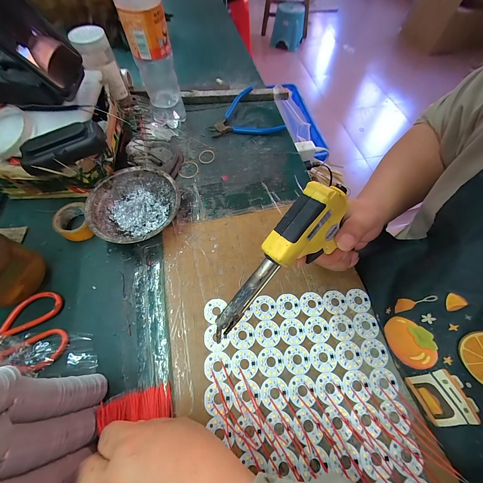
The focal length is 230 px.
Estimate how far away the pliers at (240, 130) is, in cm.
45.7
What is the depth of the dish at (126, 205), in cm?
33.8
